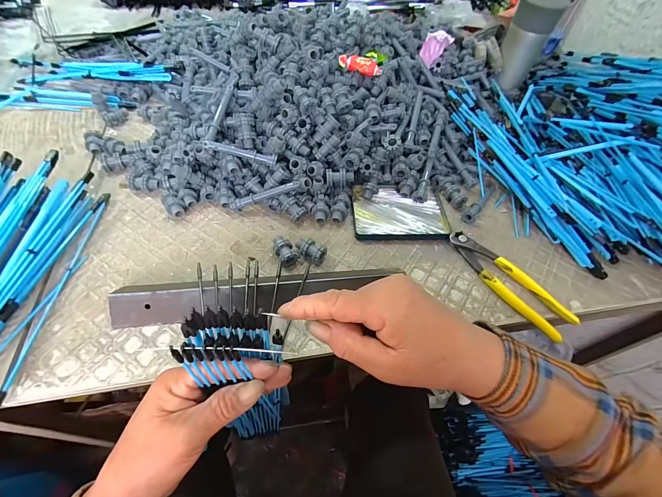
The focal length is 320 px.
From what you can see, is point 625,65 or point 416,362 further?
point 625,65

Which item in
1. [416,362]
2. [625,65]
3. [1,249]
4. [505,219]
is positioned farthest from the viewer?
[625,65]

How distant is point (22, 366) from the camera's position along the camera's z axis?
306mm

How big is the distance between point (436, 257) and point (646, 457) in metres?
0.253

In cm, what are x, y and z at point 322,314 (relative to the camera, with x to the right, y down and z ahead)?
(-0.6, 4.2, 20.2)

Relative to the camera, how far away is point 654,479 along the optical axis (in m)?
0.196

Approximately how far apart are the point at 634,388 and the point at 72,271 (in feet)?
3.460

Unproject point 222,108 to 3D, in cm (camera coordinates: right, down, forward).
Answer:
(-15.2, -19.5, 44.7)

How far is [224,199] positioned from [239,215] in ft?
0.094

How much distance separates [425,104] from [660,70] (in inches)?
13.45

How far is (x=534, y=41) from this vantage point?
55.0 centimetres

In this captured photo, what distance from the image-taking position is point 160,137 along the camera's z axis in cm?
46.5

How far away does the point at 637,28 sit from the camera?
0.631 metres

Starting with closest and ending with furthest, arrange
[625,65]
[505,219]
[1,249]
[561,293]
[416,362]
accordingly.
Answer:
[416,362] < [1,249] < [561,293] < [505,219] < [625,65]

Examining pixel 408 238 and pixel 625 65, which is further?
pixel 625 65

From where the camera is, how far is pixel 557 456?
208mm

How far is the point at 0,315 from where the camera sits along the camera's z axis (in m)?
0.316

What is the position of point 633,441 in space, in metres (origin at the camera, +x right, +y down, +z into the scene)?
(0.190, 0.121, 0.202)

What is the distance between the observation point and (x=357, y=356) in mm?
201

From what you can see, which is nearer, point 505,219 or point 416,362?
point 416,362

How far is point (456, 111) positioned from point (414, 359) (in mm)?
452

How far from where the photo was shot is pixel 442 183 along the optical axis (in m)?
0.476

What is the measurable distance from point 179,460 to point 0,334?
25.8 cm
